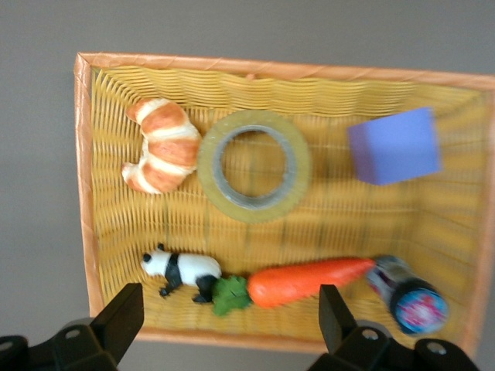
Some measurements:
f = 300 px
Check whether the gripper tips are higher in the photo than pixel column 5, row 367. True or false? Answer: True
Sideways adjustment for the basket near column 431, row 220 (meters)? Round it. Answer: Right 0.21 meters
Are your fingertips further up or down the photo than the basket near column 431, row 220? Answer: Down
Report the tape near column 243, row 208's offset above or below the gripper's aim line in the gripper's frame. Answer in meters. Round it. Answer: Up 0.03 meters
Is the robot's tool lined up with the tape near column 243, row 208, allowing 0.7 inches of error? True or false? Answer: False
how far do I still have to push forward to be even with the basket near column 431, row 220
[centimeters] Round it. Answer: 17 centimeters
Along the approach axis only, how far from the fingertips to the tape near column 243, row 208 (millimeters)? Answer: 141 millimeters
